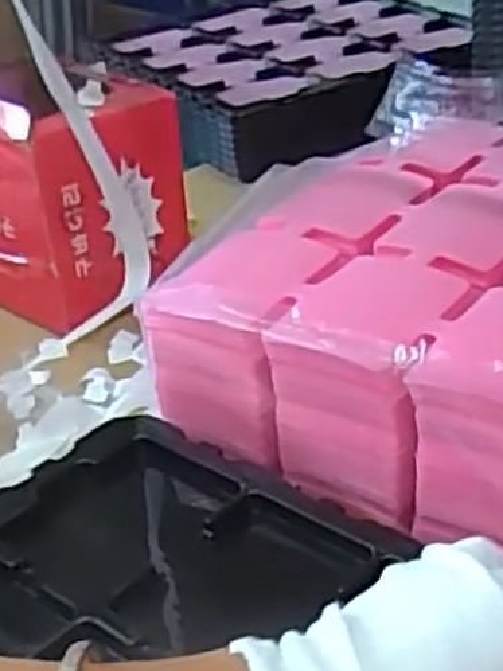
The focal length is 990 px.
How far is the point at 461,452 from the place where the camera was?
440 mm

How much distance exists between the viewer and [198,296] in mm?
517

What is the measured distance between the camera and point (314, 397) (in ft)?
1.580

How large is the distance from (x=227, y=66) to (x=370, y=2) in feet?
0.673

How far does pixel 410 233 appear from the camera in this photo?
55.1cm

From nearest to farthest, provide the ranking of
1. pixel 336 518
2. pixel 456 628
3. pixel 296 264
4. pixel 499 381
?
pixel 456 628, pixel 499 381, pixel 336 518, pixel 296 264

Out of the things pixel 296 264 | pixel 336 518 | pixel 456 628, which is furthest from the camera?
pixel 296 264

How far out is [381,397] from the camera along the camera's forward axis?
1.500ft

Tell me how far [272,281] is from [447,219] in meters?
0.108

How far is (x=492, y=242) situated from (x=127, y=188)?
27.6cm

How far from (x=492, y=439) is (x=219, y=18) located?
2.827 ft

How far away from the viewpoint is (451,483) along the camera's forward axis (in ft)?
1.478

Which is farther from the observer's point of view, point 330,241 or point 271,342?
point 330,241

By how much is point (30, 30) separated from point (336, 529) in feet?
1.072

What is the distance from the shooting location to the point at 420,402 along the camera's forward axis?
44.1 centimetres

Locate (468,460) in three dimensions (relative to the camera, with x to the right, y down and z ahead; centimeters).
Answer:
(9.8, 5.6, 43.8)

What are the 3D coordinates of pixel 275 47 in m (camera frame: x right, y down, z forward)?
(0.028, -0.285, 1.075)

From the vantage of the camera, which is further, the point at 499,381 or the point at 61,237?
the point at 61,237

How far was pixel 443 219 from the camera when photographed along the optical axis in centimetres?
55.8

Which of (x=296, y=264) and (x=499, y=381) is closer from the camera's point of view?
(x=499, y=381)

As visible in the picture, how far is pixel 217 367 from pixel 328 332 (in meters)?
0.075

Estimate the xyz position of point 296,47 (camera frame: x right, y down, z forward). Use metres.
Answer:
(0.050, -0.283, 1.064)

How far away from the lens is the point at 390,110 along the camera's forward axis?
25.74 inches
